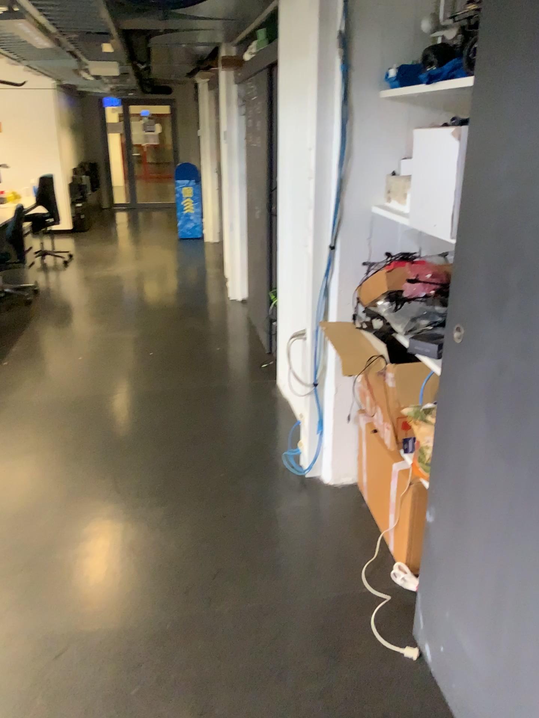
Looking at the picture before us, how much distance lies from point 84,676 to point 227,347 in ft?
9.51

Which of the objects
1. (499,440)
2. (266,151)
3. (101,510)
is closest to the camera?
(499,440)

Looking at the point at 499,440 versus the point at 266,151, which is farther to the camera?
the point at 266,151

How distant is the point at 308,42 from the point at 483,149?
1.21 metres

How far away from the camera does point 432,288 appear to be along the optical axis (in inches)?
84.0

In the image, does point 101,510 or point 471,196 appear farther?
point 101,510

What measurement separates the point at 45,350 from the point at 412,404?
3231 millimetres

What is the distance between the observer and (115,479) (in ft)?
9.17

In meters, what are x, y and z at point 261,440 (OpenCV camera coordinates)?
(-0.04, 0.47, 3.14)

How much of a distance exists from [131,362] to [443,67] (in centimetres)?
303

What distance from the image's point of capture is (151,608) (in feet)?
6.68

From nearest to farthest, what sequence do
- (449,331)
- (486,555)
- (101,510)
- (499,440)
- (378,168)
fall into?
1. (499,440)
2. (486,555)
3. (449,331)
4. (378,168)
5. (101,510)

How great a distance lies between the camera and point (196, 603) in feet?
6.76

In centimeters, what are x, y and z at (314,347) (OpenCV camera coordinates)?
(20, -1, 259)

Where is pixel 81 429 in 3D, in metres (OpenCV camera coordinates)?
(-1.03, 0.43, 3.28)

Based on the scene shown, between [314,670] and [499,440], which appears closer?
[499,440]

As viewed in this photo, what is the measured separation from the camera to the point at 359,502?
2.64 meters

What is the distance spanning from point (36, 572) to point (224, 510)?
77 cm

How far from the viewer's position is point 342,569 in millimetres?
2215

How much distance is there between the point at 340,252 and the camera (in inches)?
94.8

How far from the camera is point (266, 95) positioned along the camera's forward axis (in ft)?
12.0

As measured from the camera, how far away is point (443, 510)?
164 centimetres

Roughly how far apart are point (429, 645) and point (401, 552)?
41cm
